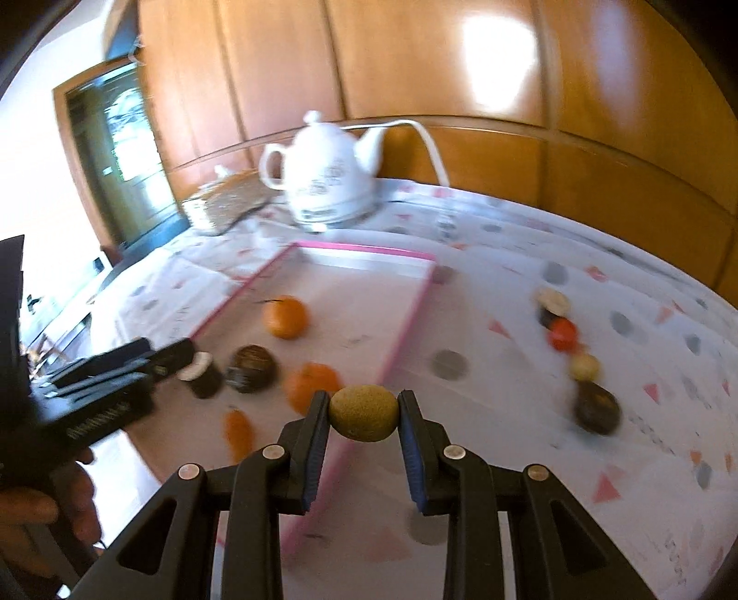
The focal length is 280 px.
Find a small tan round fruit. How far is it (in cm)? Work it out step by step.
Location: (363, 413)
Edge pixels: (363, 384), (363, 442)
Size in the image = 442 − 384 = 58 px
Real size ≈ 2.4 cm
Distance = focal length × real size ÷ size in the image = 280 × 2.4 ÷ 58 = 11.6 cm
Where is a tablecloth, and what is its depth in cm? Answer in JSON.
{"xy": [507, 415], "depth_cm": 17.8}
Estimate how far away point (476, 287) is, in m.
0.276
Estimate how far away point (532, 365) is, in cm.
20.5
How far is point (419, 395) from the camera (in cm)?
20.1
